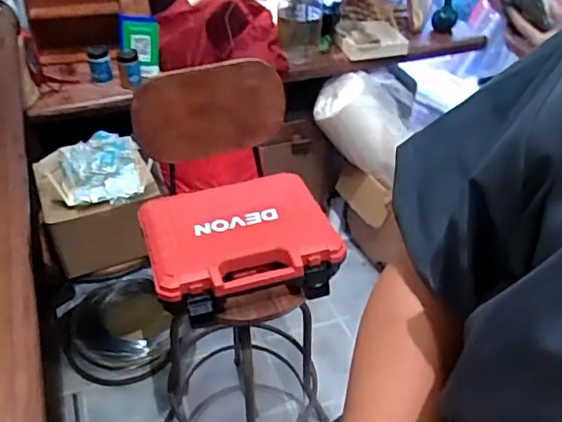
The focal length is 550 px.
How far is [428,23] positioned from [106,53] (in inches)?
46.01

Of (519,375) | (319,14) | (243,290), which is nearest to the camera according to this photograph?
(519,375)

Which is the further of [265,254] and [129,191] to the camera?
[129,191]

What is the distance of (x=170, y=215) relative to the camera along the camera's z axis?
1.16 m

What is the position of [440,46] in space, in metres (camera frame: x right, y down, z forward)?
(0.579, -0.596, 2.124)

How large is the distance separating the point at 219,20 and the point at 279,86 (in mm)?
611

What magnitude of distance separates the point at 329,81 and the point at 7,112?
1.10m

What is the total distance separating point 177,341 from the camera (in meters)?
1.76

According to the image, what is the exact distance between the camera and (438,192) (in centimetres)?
39.7

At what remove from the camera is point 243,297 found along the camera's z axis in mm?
1078

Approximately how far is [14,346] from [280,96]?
787 mm

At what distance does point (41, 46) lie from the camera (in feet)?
6.28

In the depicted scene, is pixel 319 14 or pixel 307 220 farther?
pixel 319 14

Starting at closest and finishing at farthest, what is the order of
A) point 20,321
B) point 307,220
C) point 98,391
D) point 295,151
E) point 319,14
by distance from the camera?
point 20,321 → point 307,220 → point 98,391 → point 319,14 → point 295,151

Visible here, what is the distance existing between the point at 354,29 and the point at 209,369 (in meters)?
1.31

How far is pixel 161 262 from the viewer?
3.422 feet

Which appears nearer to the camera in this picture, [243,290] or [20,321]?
[20,321]

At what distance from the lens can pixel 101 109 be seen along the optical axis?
1.70 m

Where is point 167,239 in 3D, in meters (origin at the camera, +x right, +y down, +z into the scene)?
(-0.231, 0.058, 1.102)

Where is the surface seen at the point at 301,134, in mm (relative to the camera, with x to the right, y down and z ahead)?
(73, -284, 2125)

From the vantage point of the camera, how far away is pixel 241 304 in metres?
1.08

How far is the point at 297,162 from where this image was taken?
224.7 centimetres

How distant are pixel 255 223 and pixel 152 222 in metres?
0.22
